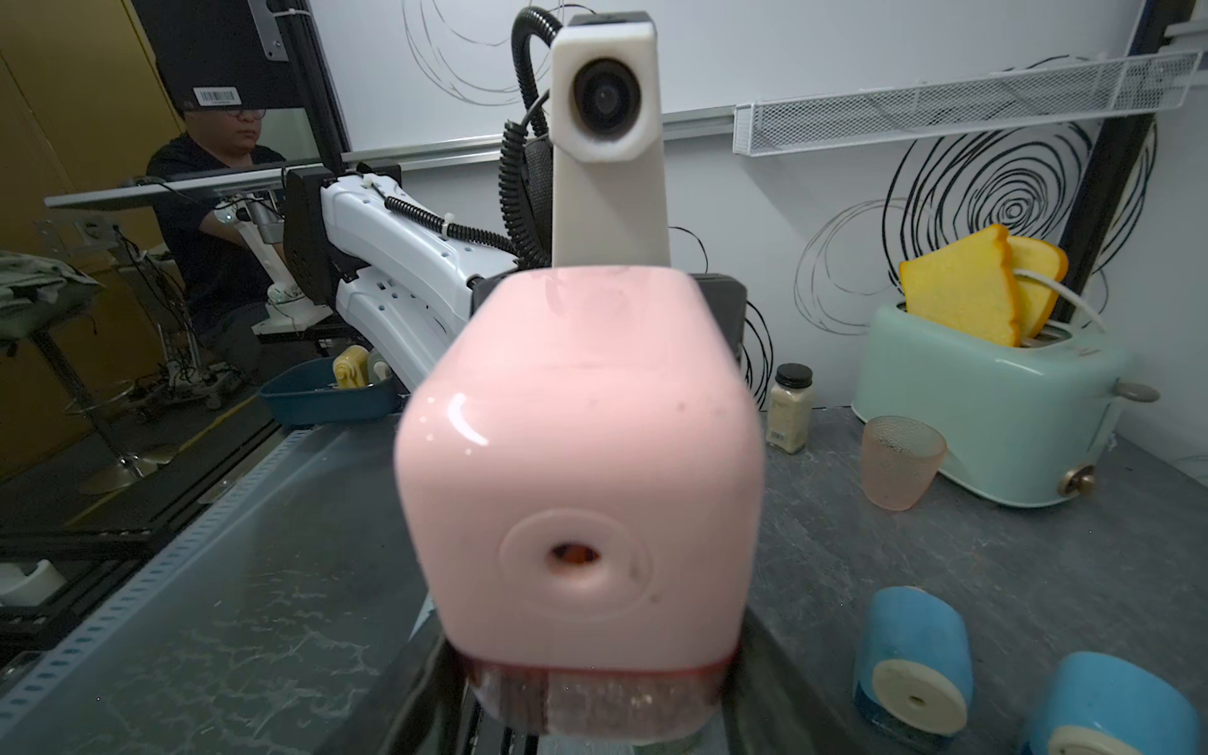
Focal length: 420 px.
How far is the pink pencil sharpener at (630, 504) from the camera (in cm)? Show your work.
True size ≈ 4.8 cm
Edges: (402, 504), (760, 504)
Size in pixels = 760 − 402 = 358 px
Depth = focal length × true size ÷ size in pixels = 420 × 4.8 ÷ 358 = 5.6 cm
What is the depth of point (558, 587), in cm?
6.0
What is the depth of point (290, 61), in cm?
53.9
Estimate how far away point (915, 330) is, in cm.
49.7
